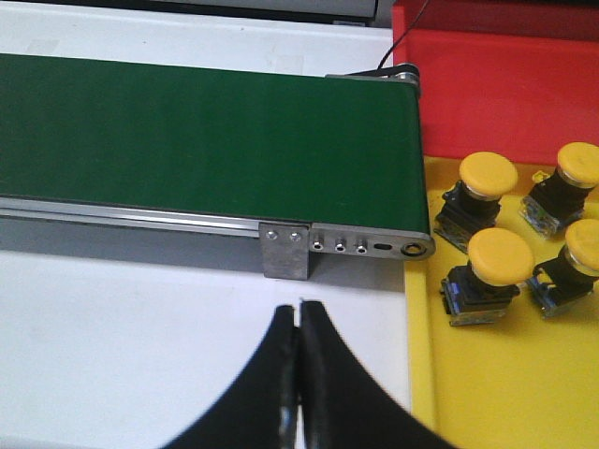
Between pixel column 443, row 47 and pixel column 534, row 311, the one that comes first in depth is pixel column 534, row 311.
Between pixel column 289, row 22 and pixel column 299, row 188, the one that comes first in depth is pixel column 299, row 188.
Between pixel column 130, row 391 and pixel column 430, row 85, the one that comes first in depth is pixel column 130, row 391.
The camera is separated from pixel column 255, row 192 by 31.2 centimeters.
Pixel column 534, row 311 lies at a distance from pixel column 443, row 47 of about 32.5 centimeters.
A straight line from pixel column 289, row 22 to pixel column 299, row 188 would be 33.0 centimeters long.
